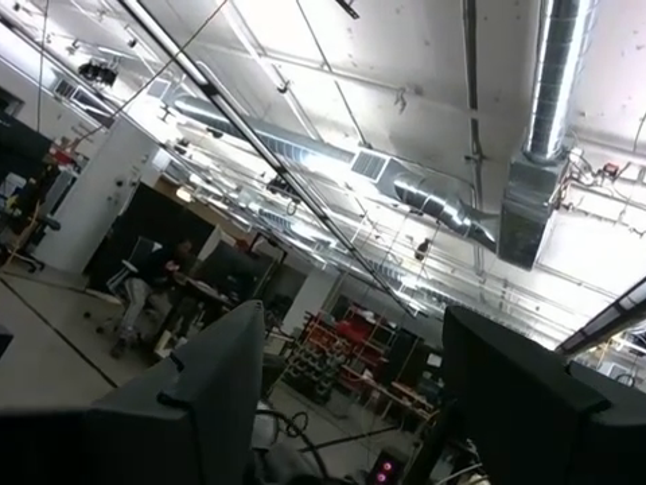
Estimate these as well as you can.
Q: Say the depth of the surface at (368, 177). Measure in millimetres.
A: About 3202 millimetres
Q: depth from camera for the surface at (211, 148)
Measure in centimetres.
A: About 452.3 centimetres
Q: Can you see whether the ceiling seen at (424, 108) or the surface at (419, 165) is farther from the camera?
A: The surface at (419, 165)
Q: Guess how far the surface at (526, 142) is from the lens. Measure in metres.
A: About 2.038 metres
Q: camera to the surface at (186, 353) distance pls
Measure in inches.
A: About 2.9 inches
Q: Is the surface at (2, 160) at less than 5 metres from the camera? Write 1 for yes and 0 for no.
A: 1
